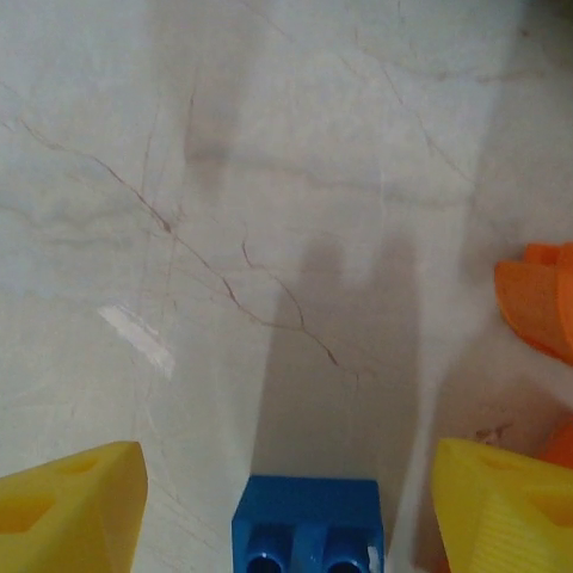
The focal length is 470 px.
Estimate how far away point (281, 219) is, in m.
0.109
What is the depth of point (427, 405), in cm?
10.8
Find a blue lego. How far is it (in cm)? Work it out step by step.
Location: (294, 524)
Edge pixels: (232, 524), (381, 524)
Apparent span = 381 - 232 = 149 px
Actual span: about 3.1 cm
Distance from the camera = focal length * actual span / apparent span = 470 * 3.1 / 149 = 9.8 cm
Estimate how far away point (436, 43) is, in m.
0.101
